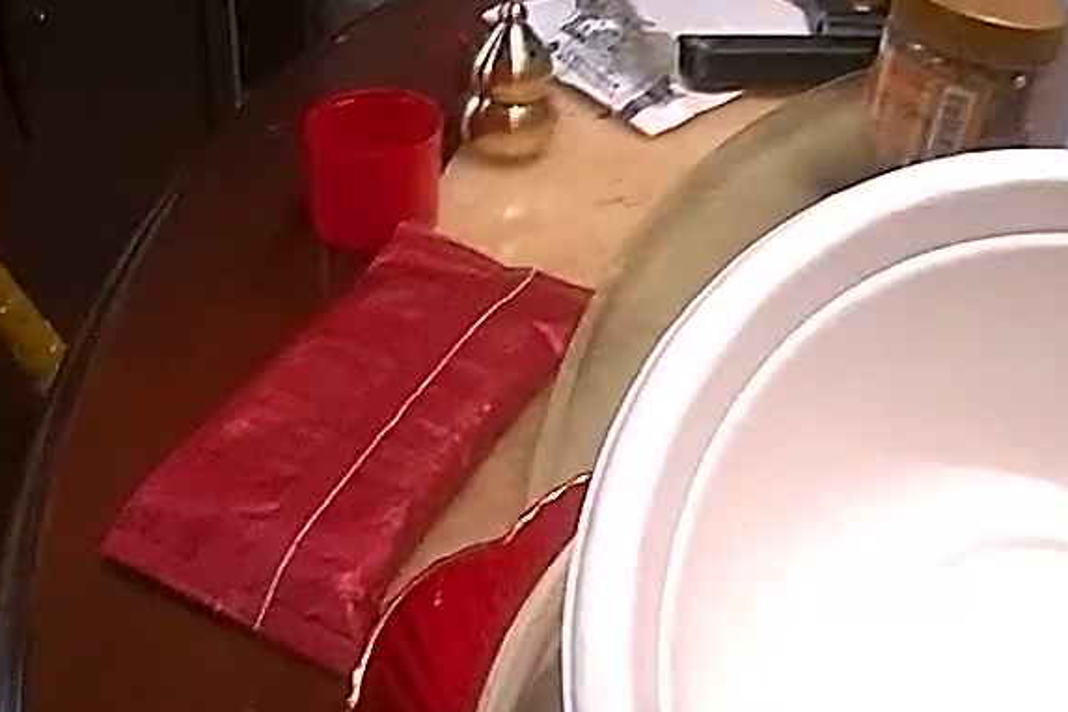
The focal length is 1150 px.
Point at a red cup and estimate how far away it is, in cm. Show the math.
Position in the image: (371, 166)
Opposite edges: (304, 175), (442, 175)
Size in pixels = 442 - 304 = 138 px
True size ≈ 5.3 cm
Distance from the camera = focal length * true size / size in pixels = 1150 * 5.3 / 138 = 44.2 cm
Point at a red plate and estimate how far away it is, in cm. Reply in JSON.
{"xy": [446, 670], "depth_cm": 21.8}
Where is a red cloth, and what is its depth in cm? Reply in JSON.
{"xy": [353, 446], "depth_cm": 33.1}
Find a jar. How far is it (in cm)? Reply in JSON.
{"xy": [968, 54], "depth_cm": 40.5}
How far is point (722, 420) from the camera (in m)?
0.140
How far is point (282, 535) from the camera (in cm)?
30.7
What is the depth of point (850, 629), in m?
0.162
